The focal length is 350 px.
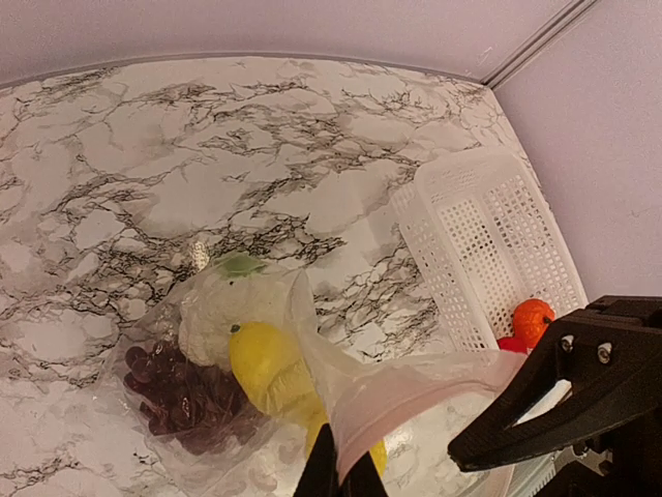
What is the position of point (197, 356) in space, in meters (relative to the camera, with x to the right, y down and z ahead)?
(-0.132, 0.095, 0.302)

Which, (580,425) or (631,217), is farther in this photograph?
(631,217)

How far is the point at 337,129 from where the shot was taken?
48.8cm

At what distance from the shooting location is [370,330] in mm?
410

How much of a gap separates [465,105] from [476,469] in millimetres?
737

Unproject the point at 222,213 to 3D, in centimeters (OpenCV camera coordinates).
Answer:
(-12.9, -4.7, 37.8)

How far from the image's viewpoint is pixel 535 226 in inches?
20.05

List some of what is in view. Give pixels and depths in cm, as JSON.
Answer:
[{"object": "white cauliflower", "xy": [220, 308], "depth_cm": 30.9}]

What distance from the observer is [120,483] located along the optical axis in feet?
0.804

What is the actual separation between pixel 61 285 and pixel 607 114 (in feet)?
3.166

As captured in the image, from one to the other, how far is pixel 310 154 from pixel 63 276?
0.337 metres

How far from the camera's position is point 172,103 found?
1.279ft

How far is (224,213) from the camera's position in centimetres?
37.9

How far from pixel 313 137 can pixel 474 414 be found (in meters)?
0.451

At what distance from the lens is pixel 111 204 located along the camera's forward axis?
0.325m

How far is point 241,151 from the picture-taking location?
0.411 meters

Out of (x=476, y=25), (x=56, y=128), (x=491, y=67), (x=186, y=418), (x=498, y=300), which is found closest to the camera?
(x=186, y=418)

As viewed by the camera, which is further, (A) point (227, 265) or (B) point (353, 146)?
(B) point (353, 146)
